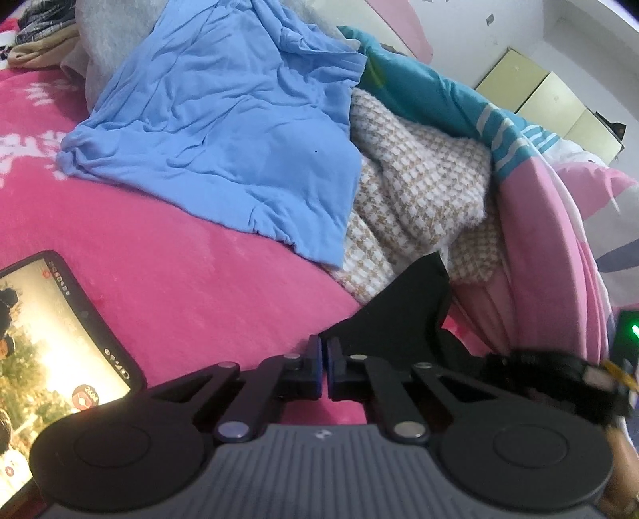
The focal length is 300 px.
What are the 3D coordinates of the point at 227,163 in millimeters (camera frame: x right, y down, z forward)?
(-76, -89, 223)

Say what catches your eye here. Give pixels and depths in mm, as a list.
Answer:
- hot-pink blanket (192, 280): 140 mm
- beige-and-white checked knit (415, 200): 249 mm

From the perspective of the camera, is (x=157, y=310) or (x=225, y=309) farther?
(x=225, y=309)

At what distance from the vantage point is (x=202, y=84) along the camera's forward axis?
7.54 inches

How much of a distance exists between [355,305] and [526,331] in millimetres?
210

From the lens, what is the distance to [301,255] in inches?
8.58

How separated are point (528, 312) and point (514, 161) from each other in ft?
0.523

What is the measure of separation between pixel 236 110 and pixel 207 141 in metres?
0.039

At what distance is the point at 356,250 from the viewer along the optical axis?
0.846 feet

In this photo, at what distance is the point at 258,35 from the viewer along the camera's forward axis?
0.703 ft

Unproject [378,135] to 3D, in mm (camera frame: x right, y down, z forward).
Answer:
(57, -135, 269)

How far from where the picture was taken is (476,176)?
26.4 centimetres

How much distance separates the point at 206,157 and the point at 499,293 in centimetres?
32.6

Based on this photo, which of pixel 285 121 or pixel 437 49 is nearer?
pixel 285 121

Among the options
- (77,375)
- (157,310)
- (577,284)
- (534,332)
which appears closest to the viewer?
(77,375)

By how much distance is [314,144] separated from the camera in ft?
0.801

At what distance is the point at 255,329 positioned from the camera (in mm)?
144

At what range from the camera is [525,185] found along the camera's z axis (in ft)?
0.782
